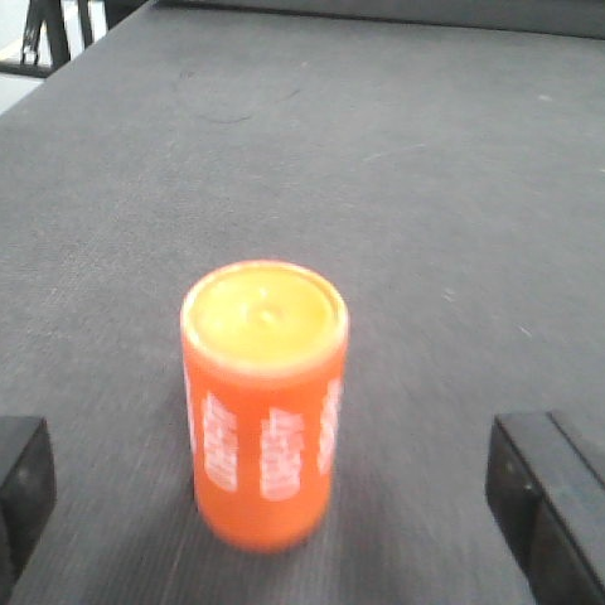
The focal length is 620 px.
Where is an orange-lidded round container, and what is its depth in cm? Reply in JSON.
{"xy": [264, 322], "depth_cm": 15.8}
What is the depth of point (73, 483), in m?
0.20
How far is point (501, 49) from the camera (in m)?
0.58
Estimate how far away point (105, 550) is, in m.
0.19
